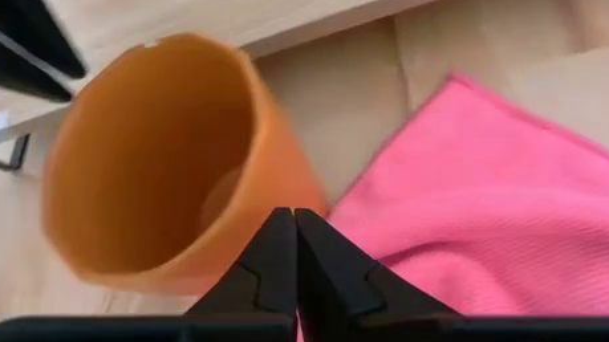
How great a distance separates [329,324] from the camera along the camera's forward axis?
74mm

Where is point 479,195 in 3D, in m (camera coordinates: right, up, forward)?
(0.065, -0.009, 0.170)

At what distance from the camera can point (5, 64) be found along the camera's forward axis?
12.8cm

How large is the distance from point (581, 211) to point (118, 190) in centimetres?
17.3

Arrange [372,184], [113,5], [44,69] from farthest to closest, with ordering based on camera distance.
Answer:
[113,5]
[372,184]
[44,69]

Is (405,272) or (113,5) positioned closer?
(405,272)

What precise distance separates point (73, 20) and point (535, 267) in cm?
29.8

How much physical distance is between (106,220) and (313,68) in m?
0.140

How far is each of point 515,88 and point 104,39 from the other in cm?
23.0

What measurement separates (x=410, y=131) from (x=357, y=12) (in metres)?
0.060

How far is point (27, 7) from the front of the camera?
0.421 ft

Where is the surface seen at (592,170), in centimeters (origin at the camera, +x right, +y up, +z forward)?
(10.9, 0.1, 17.5)

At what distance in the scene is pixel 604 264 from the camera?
0.151m

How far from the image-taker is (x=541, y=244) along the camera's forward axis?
0.156m

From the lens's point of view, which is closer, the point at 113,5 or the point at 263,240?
the point at 263,240

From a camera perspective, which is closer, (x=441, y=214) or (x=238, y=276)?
(x=238, y=276)

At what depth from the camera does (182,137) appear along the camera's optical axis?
192 mm

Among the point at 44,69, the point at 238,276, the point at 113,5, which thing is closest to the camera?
the point at 238,276

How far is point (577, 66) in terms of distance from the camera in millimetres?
197

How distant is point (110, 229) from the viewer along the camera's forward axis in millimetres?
163

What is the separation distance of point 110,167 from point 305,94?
11.4 centimetres

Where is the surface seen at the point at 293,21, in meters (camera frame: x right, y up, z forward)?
(-0.005, 0.072, 0.203)

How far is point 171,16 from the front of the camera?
0.238m
